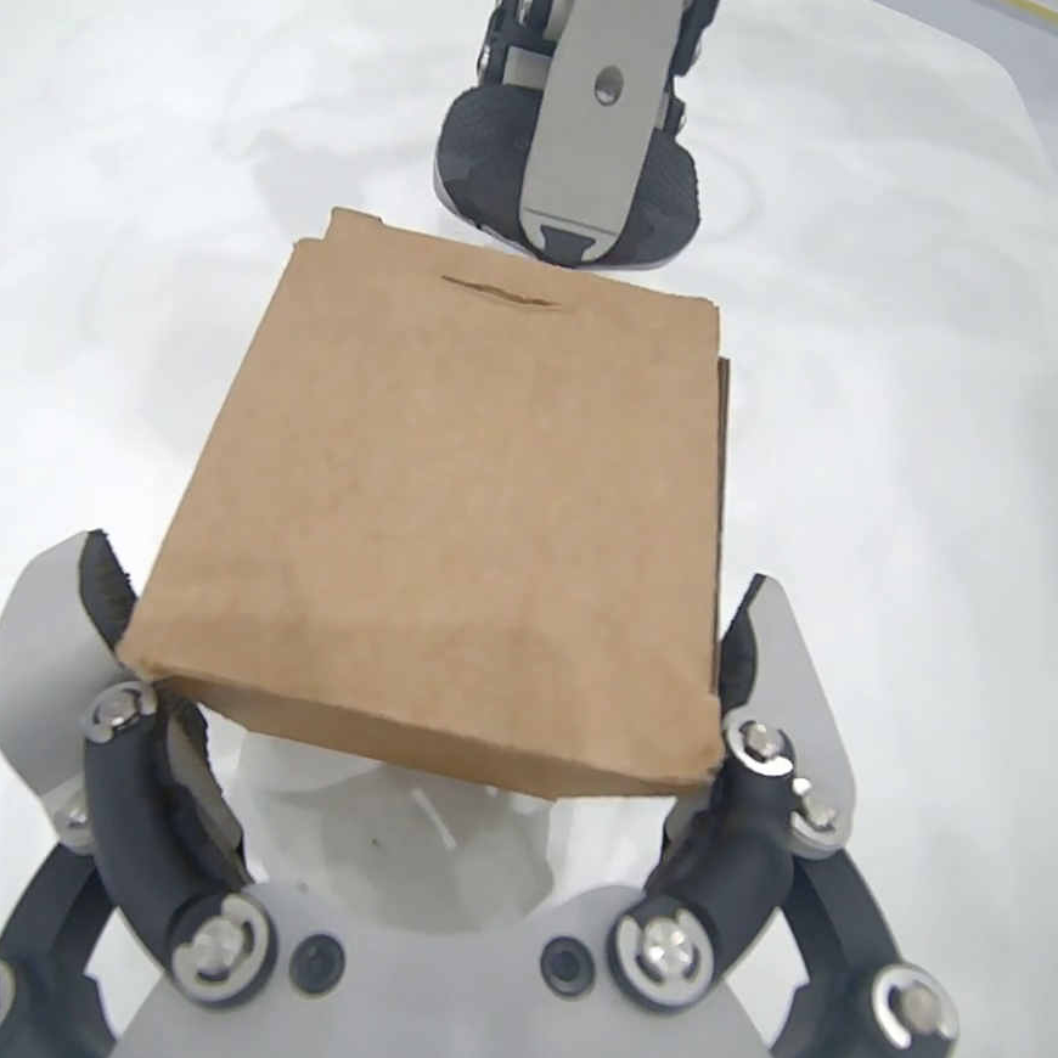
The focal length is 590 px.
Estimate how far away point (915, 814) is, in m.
0.157
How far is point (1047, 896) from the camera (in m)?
0.151
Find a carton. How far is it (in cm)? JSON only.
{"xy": [449, 511], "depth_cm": 9.0}
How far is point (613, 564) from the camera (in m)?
0.089
